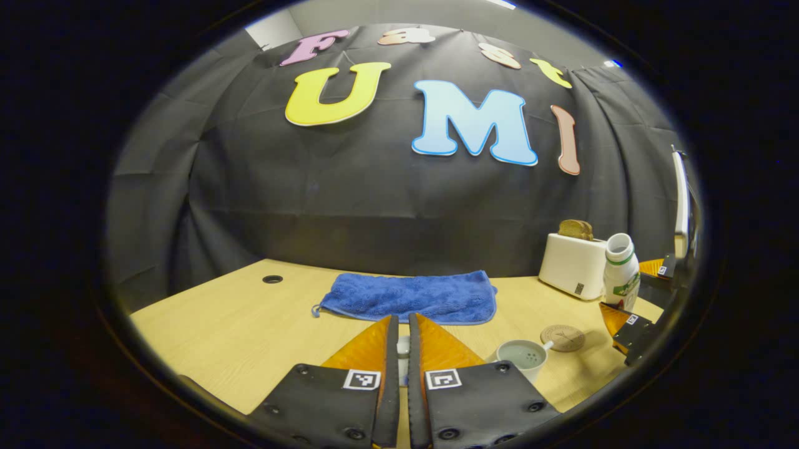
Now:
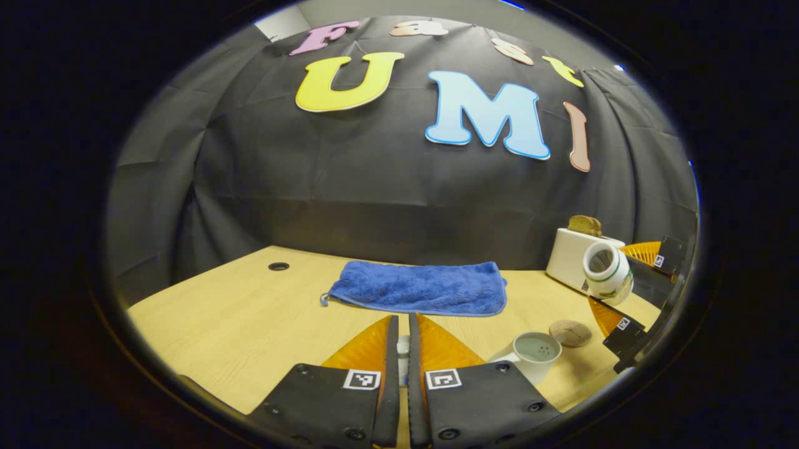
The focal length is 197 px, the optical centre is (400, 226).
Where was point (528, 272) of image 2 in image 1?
[520, 279]
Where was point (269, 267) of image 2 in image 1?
[264, 279]
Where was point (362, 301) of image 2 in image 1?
[353, 312]
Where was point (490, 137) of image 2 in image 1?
[477, 146]
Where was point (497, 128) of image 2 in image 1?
[483, 136]
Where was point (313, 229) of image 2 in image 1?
[305, 241]
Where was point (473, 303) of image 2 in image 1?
[462, 312]
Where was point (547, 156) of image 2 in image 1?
[534, 162]
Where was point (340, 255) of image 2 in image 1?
[332, 268]
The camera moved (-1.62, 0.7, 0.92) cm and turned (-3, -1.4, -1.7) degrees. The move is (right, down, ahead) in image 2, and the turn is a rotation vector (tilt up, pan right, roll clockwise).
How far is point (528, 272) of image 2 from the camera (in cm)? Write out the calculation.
Match in image 1: (520, 279)
Lens distortion: too large to triangulate
Estimated depth: about 51.5 cm
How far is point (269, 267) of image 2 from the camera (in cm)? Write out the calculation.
Match in image 1: (264, 279)
Lens distortion: too large to triangulate
Estimated depth: about 41.9 cm
